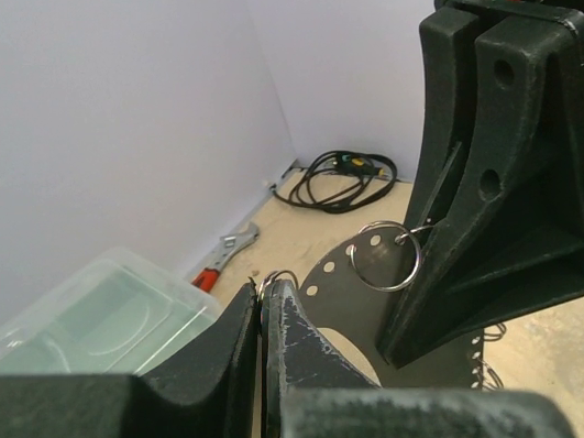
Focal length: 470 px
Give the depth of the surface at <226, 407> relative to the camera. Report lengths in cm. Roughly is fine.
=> The surface at <226, 407> is at a depth of 6 cm.
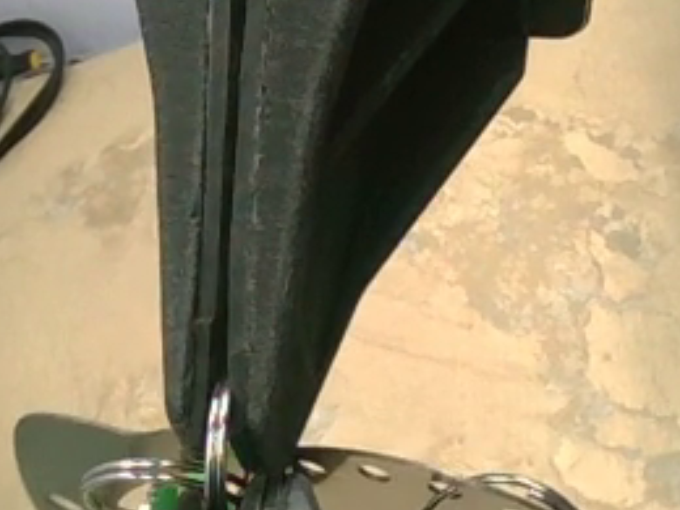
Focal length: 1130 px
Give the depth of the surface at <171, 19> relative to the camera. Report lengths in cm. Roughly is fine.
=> The surface at <171, 19> is at a depth of 13 cm.
